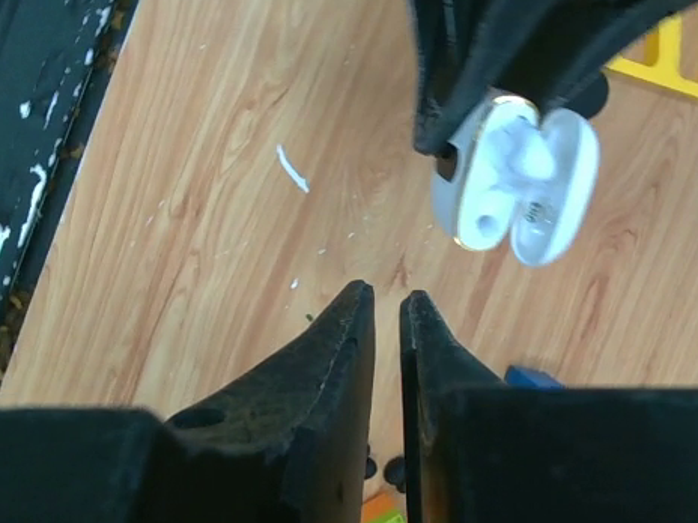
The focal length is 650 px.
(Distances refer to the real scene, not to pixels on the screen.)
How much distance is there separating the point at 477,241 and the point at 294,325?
0.22 metres

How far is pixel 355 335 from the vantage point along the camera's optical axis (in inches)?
4.70

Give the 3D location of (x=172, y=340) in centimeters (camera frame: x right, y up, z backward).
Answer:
(-10.4, -4.7, -40.2)

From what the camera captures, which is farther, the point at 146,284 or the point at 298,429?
the point at 146,284

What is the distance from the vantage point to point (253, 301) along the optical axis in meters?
0.41

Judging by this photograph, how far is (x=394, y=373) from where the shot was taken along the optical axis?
17.59 inches

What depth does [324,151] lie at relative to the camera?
15.64 inches

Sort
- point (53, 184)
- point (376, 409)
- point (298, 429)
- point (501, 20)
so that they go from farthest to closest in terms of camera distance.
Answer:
point (376, 409)
point (53, 184)
point (501, 20)
point (298, 429)

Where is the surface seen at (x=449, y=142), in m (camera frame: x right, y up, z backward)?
(0.034, 0.040, -0.212)

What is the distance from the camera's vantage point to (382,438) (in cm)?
45.6

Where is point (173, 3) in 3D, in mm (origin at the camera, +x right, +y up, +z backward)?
(-95, 142, -356)

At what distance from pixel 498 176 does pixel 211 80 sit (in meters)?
0.22

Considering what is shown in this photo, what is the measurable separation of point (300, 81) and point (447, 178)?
0.20 meters

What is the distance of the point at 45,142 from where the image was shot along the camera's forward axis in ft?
1.17

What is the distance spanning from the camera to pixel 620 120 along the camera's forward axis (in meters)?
0.45

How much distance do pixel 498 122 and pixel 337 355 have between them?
11.9 cm

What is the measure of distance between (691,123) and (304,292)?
1.043 ft

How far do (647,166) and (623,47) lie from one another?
1.022ft

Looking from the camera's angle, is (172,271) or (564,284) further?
(564,284)

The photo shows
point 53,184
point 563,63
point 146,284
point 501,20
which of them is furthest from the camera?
point 146,284

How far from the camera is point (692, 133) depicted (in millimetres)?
467

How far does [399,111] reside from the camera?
0.40m

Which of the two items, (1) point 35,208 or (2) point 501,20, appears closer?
(2) point 501,20
